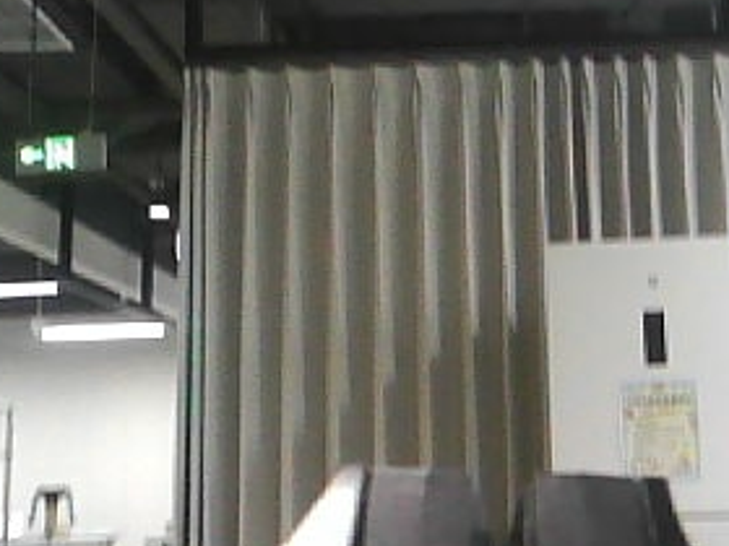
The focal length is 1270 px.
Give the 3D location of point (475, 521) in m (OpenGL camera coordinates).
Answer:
(0.009, -0.021, -0.106)

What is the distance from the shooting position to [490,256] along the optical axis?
4.194 metres

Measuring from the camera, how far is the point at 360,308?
4231 millimetres

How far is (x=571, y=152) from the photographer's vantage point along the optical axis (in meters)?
4.194

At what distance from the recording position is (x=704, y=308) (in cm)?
336.7

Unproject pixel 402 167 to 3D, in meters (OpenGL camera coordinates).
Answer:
(0.127, 0.352, -4.271)

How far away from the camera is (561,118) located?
4.217 m

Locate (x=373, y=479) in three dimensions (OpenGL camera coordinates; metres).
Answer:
(0.001, -0.018, -0.110)

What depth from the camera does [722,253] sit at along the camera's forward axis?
3372 millimetres

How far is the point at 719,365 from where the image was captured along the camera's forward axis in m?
3.347

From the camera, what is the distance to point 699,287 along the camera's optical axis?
3374mm

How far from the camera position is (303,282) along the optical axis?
168.05 inches
